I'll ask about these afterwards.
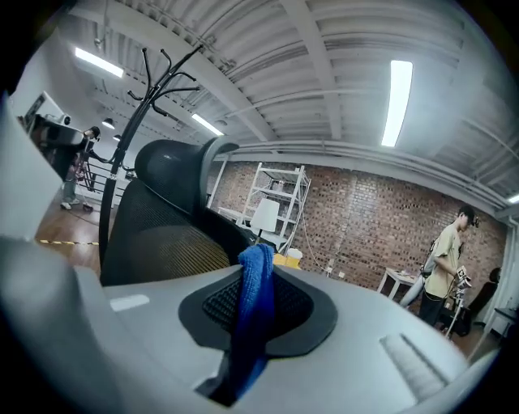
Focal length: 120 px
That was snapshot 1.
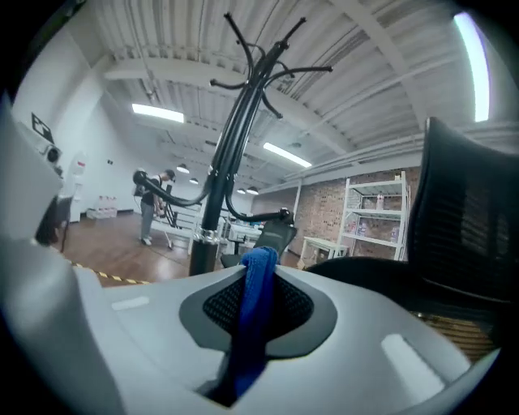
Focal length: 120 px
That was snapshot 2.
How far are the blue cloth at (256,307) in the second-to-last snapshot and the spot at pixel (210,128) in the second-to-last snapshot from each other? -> Approx. 316 cm.
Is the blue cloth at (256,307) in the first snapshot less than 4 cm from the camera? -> No.
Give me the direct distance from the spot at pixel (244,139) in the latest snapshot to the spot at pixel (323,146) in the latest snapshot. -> Approx. 317 cm.
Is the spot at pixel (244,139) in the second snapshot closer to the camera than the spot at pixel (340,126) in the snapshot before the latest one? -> Yes.
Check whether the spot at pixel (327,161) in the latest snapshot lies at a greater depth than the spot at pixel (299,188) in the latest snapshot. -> No.
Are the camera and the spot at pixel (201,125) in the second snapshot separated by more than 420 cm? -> No.
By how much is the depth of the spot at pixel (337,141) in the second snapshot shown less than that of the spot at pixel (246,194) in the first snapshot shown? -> 154 cm.
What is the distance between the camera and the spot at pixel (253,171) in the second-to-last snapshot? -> Approx. 367 cm.
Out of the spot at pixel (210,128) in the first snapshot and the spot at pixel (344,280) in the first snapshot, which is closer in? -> The spot at pixel (344,280) in the first snapshot.
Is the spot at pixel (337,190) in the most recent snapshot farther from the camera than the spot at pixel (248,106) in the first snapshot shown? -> Yes.
